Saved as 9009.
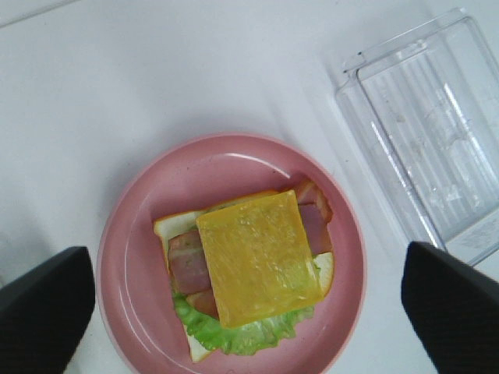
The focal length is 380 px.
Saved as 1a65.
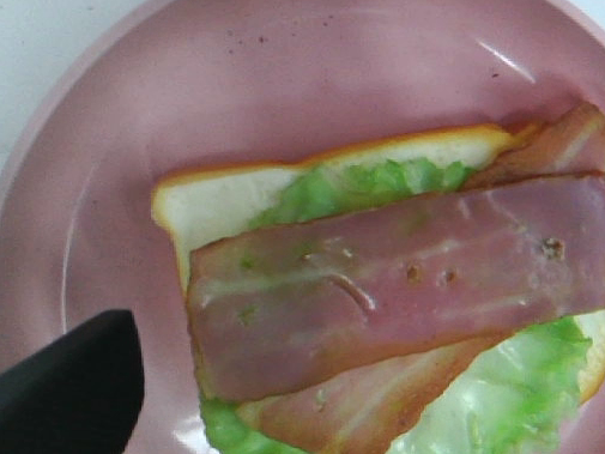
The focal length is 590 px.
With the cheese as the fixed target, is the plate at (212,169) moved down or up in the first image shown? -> down
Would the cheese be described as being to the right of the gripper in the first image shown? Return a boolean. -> true
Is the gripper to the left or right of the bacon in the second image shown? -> right
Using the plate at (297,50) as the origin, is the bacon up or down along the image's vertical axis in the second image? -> down
